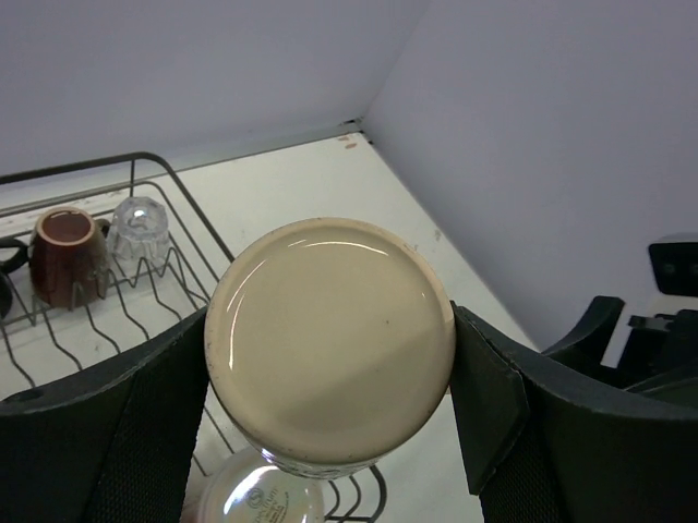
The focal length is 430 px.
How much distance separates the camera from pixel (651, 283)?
0.60 meters or so.

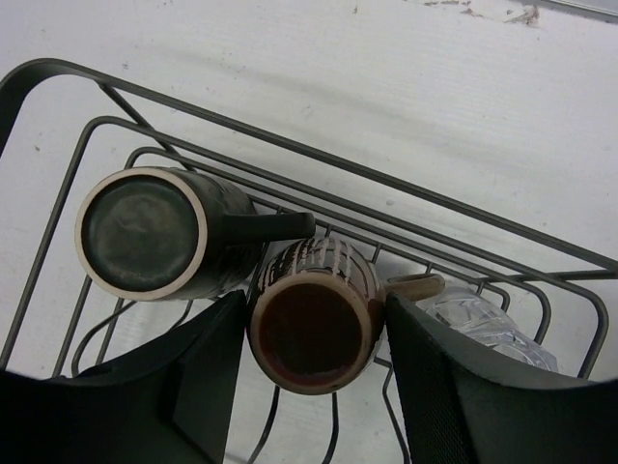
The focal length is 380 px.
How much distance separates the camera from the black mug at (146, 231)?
0.14 meters or so.

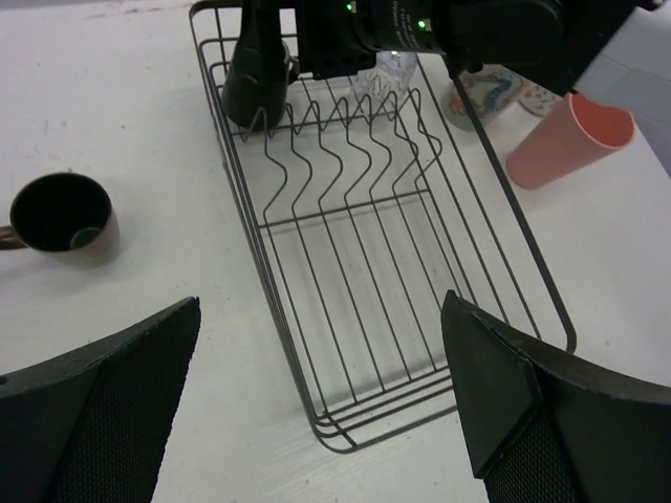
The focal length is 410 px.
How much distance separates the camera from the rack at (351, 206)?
0.47 meters or so.

